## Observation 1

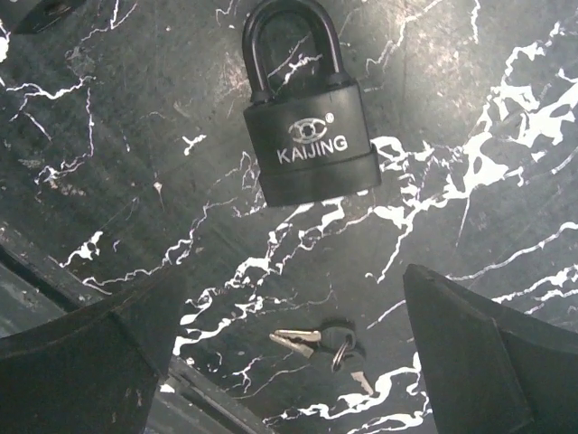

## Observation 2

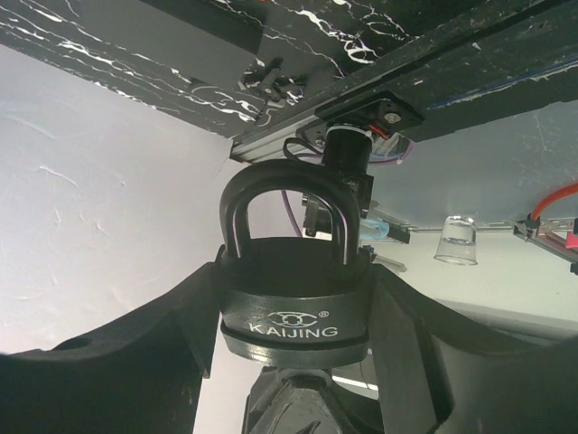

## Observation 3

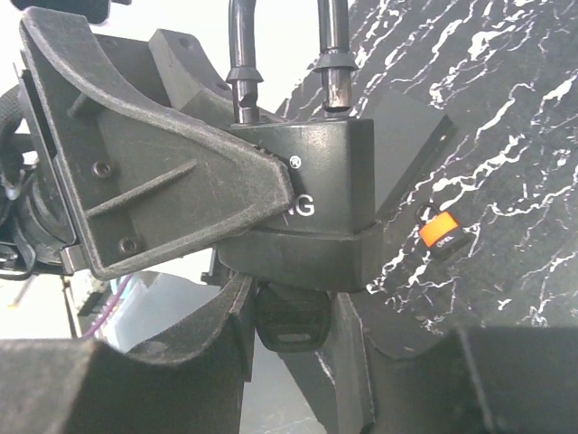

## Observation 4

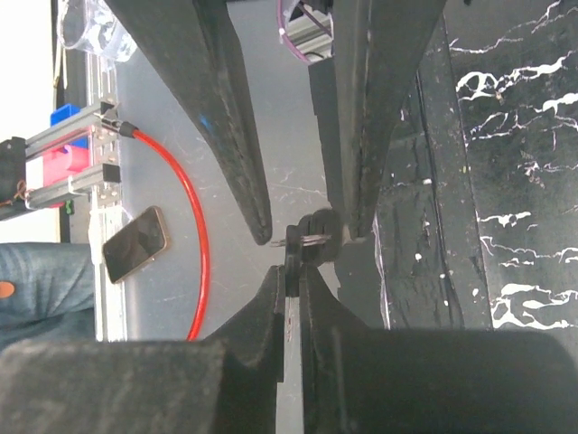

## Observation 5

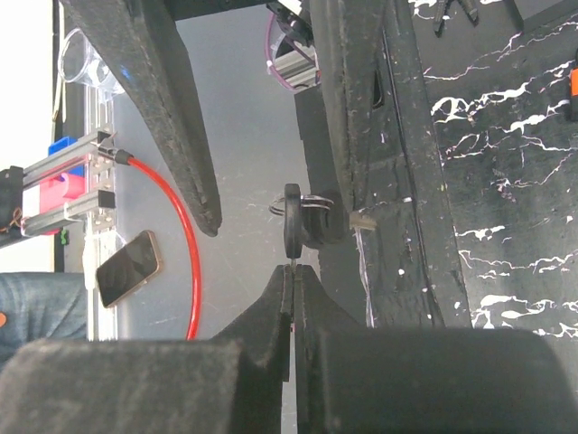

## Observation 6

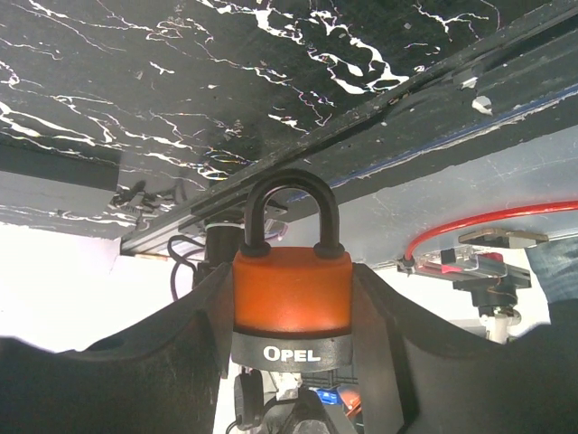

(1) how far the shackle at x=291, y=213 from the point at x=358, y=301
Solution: About 432 millimeters.
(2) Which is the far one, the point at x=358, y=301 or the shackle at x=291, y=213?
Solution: The shackle at x=291, y=213.
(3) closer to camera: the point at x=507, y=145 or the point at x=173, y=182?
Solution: The point at x=507, y=145.
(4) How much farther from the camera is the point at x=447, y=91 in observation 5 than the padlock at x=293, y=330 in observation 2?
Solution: 276 millimeters.
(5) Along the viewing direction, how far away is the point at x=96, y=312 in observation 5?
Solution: About 680 millimeters.
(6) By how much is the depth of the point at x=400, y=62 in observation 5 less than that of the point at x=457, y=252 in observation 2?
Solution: 364 millimeters.
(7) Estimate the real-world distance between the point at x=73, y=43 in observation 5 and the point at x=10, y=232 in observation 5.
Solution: About 403 millimeters.
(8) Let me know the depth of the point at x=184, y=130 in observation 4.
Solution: About 592 millimeters.
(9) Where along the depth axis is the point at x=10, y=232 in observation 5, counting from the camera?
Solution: About 807 millimeters.
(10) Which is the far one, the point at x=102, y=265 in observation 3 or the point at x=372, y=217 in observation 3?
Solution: The point at x=102, y=265 in observation 3.
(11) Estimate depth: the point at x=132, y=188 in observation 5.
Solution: About 668 millimeters.
